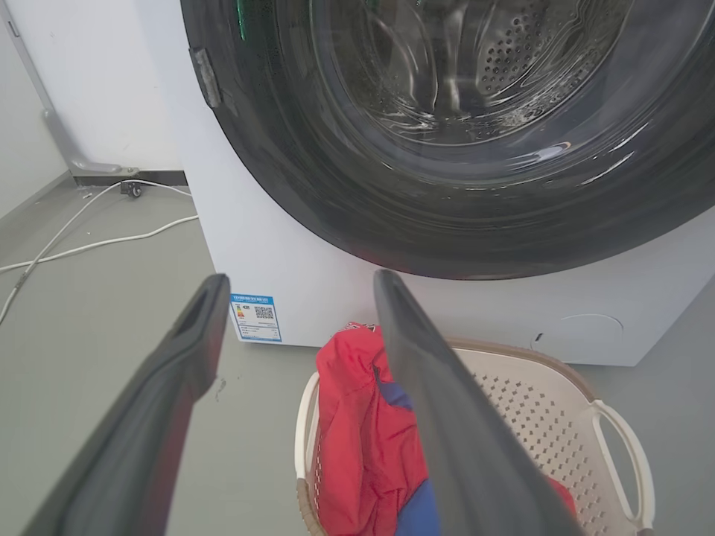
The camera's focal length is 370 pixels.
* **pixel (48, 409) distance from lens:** 53 cm.
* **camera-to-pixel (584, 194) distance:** 35 cm.
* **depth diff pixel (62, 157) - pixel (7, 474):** 51 cm.
